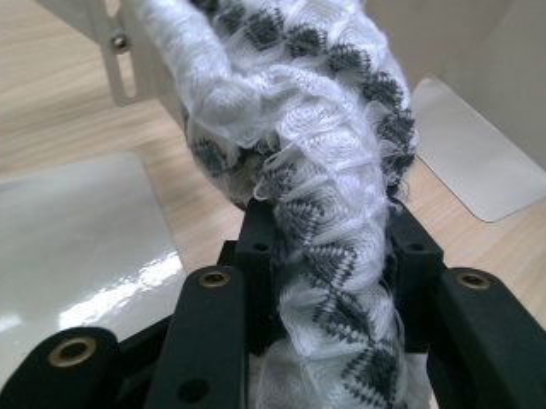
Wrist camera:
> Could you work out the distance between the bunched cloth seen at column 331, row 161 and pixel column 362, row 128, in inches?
They're about 0.5in apart.
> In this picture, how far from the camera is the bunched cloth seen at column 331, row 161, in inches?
About 3.0in.
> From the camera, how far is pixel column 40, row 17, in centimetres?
Approximately 30.0cm.
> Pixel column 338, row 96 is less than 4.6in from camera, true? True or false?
true
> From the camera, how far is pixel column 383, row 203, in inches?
Around 3.2in.
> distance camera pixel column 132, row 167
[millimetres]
Depth: 213mm.
